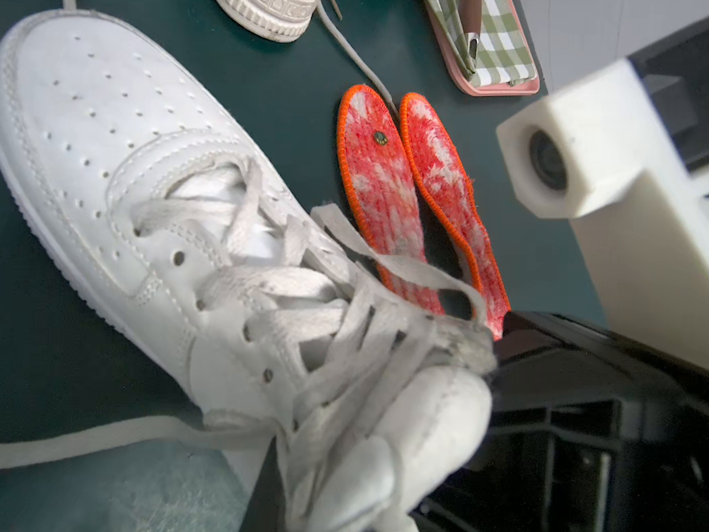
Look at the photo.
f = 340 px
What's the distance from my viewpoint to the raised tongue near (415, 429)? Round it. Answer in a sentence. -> The distance from the camera to the raised tongue near (415, 429) is 7 cm.
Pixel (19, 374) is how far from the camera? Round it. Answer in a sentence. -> The estimated depth of pixel (19, 374) from the camera is 11 cm.
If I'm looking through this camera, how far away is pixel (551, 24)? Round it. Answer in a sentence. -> Along the camera's viewing axis, pixel (551, 24) is 60 cm out.
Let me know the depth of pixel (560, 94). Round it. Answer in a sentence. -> Looking through the camera, pixel (560, 94) is about 9 cm away.
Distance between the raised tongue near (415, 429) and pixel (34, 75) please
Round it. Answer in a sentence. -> The vector from the raised tongue near (415, 429) to pixel (34, 75) has a length of 16 cm.
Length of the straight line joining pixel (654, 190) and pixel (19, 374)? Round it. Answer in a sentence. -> The segment joining pixel (654, 190) and pixel (19, 374) has a length of 20 cm.
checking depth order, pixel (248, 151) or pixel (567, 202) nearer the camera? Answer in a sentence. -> Of pixel (248, 151) and pixel (567, 202), the one in front from the camera's view is pixel (567, 202).
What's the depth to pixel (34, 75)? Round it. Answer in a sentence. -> Seen from the camera, pixel (34, 75) lies at a depth of 10 cm.
